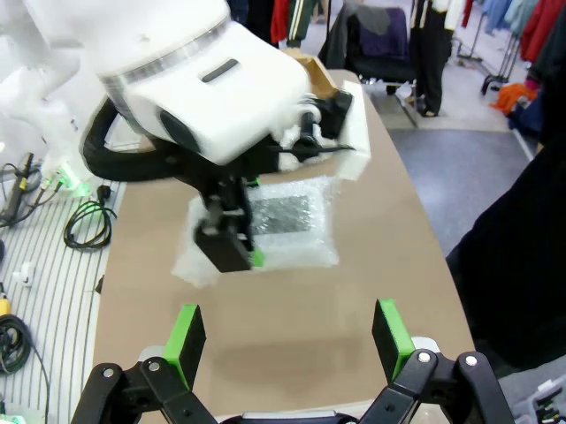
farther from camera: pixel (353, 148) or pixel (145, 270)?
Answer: pixel (145, 270)
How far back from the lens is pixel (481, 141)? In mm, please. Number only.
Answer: 2131
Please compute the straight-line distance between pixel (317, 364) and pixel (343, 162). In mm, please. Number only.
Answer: 329
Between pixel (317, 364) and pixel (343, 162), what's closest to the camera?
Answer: pixel (343, 162)
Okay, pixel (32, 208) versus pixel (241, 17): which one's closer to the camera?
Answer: pixel (32, 208)
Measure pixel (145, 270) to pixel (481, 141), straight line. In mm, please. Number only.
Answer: 2499
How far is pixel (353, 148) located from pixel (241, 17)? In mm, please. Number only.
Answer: 1682
